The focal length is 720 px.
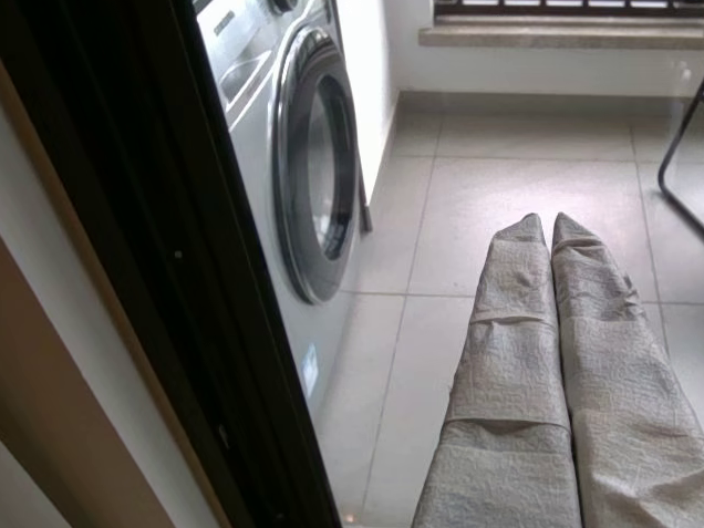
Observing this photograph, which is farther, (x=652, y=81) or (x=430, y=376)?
(x=652, y=81)

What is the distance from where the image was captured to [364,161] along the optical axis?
178.1cm

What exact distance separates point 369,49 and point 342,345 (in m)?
0.75

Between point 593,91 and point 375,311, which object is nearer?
point 375,311

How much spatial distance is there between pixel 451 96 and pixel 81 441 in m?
1.68

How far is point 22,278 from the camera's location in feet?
2.07

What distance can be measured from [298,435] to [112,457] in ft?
0.81

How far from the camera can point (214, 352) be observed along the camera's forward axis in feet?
2.84

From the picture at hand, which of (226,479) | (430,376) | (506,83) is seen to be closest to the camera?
(226,479)

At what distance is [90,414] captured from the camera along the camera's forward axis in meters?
0.74

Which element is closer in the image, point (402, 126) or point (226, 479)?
point (226, 479)

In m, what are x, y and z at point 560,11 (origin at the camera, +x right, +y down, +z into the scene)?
(0.615, -0.740, 2.075)

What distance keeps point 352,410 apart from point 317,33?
0.70 m

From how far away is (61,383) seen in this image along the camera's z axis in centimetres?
71.2

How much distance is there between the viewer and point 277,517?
1.08 m

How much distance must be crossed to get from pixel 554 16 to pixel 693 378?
1.19 m

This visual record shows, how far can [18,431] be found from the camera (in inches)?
30.42

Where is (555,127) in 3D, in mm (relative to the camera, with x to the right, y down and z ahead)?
(599, -396, 2070)

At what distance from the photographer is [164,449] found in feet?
2.82

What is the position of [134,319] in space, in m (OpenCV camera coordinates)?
(-0.208, 0.057, 0.766)

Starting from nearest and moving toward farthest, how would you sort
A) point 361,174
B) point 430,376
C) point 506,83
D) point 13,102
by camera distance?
point 13,102 → point 430,376 → point 361,174 → point 506,83

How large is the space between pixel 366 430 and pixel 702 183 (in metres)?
1.11

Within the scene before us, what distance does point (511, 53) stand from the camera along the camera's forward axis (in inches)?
81.46
